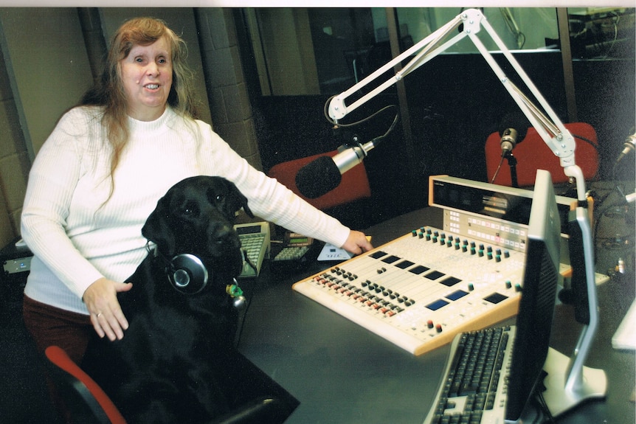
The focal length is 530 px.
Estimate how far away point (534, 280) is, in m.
0.78
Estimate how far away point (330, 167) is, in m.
1.51
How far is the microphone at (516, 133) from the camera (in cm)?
150.4
